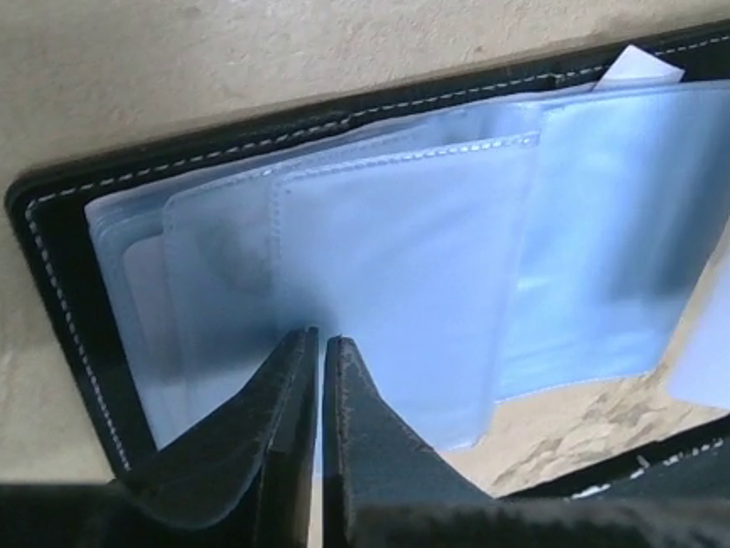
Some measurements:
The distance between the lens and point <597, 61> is 0.14 metres.
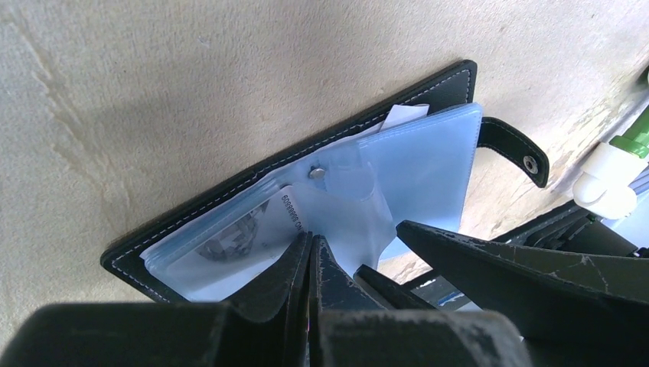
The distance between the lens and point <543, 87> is 0.18 metres.
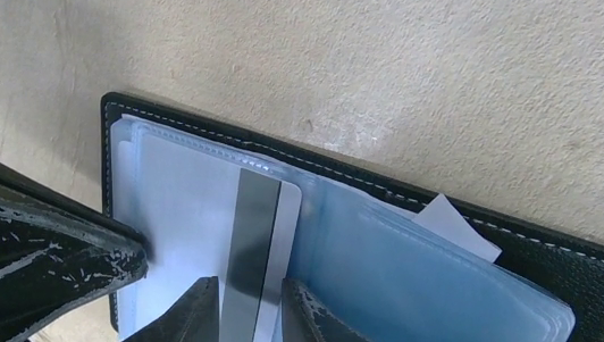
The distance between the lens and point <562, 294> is 0.11 metres.
